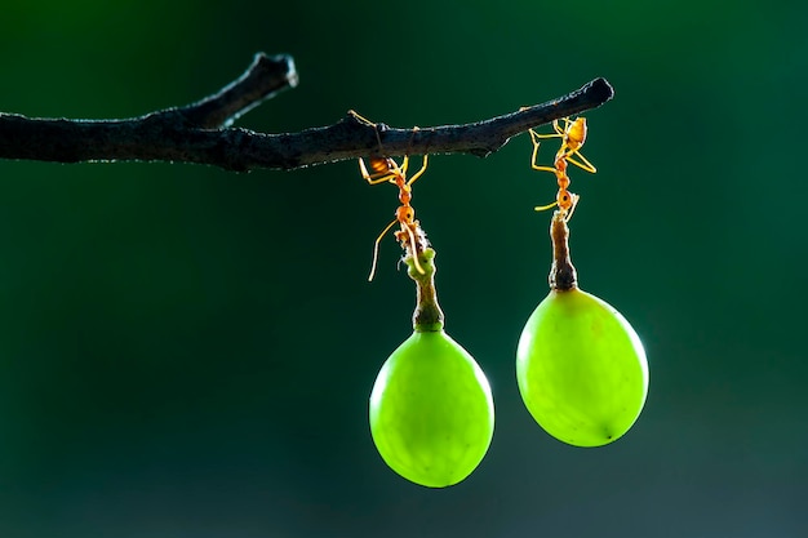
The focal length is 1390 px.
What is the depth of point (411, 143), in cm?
10.3
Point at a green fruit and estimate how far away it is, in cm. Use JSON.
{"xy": [431, 410], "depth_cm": 11.4}
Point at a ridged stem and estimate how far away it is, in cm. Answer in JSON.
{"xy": [562, 256], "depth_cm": 12.4}
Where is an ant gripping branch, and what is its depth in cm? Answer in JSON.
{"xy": [404, 198], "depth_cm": 12.1}
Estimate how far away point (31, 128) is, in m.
0.101
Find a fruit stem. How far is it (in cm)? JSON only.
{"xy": [424, 283], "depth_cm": 12.3}
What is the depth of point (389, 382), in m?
0.116
